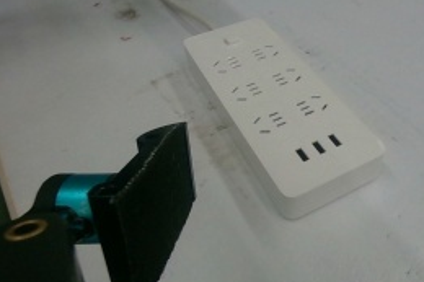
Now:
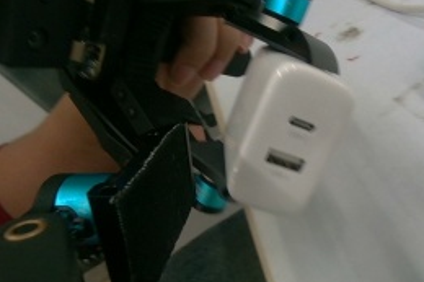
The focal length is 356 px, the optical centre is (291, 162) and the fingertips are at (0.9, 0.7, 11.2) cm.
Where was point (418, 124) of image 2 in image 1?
[163, 104]
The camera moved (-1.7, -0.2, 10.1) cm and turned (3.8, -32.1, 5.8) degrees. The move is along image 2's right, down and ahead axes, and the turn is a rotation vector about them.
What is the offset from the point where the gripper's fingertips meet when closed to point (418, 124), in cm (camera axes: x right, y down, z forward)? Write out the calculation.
Match in image 1: (163, 104)
Lens distortion: small
Corrected for the turn = (163, 104) rotated by (-3.8, 32.1, -5.8) degrees = (365, 133)
Parallax in x = 365 - 418 = -53 px
Pixels from centre = 365 - 291 = 74 px
Depth = (focal length * move right - pixels from centre * move ahead) / parallax = (356 * (-1.7) - 74 * 10.1) / (-53) = (-605.2 - 747.4) / (-53) = -1352.6 / (-53) = 25.5 cm
Right of the camera = (x - centre x) * depth / focal length = (418 - 291) * 25.5 / 356 = 9.1 cm
Down from the camera = (y - centre y) * depth / focal length = (124 - 162) * 25.5 / 356 = -2.7 cm
Offset = (right, down, depth) - fingertips = (9.1, -2.7, 25.5) - (0.9, 0.7, 11.2) = (8.2, -3.4, 14.3) cm
Would the fingertips close on that exact spot? no
